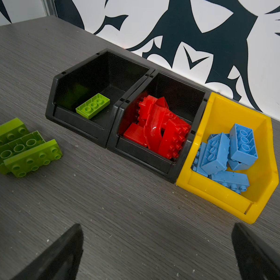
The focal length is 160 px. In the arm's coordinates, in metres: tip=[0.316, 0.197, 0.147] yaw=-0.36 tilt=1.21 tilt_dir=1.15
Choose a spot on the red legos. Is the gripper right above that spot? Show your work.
Red legos: pixel (158, 131)
Where the gripper would land: (147, 263)
Gap right in the picture ≈ 0.002 m
Gap up in the picture ≈ 0.158 m
Picture right, in the arm's axes = (cos(yaw), sin(yaw)) = (cos(-0.36), sin(-0.36)) = (0.936, -0.352)
Picture up, in the arm's axes = (-sin(yaw), cos(yaw)) = (0.352, 0.936)
Move = gap right · picture right + gap up · picture up = 0.002 · (0.936, -0.352) + 0.158 · (0.352, 0.936) = (0.057, 0.147) m
New position = tip + move = (0.316, 0.197) + (0.057, 0.147) = (0.373, 0.344) m
Length of the move = √(0.057² + 0.147²) = 0.158 m
Lined up (within 0.02 m)? 0.158 ≥ 0.02, so no
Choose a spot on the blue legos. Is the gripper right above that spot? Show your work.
Blue legos: pixel (227, 153)
Where the gripper would land: (147, 263)
Gap right in the picture ≈ 0.106 m
Gap up in the picture ≈ 0.119 m
Picture right, in the arm's axes = (cos(yaw), sin(yaw)) = (cos(-0.36), sin(-0.36)) = (0.936, -0.352)
Picture up, in the arm's axes = (-sin(yaw), cos(yaw)) = (0.352, 0.936)
Move = gap right · picture right + gap up · picture up = 0.106 · (0.936, -0.352) + 0.119 · (0.352, 0.936) = (0.141, 0.074) m
New position = tip + move = (0.316, 0.197) + (0.141, 0.074) = (0.457, 0.271) m
Length of the move = √(0.141² + 0.074²) = 0.159 m
Lined up (within 0.02 m)? 0.159 ≥ 0.02, so no
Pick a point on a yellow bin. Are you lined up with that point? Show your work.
Yellow bin: pixel (211, 195)
Where the gripper would land: (147, 263)
Gap right in the picture ≈ 0.083 m
Gap up in the picture ≈ 0.070 m
Picture right, in the arm's axes = (cos(yaw), sin(yaw)) = (cos(-0.36), sin(-0.36)) = (0.936, -0.352)
Picture up, in the arm's axes = (-sin(yaw), cos(yaw)) = (0.352, 0.936)
Move = gap right · picture right + gap up · picture up = 0.083 · (0.936, -0.352) + 0.070 · (0.352, 0.936) = (0.102, 0.036) m
New position = tip + move = (0.316, 0.197) + (0.102, 0.036) = (0.418, 0.233) m
Length of the move = √(0.102² + 0.036²) = 0.108 m
Lined up (within 0.02 m)? 0.108 ≥ 0.02, so no
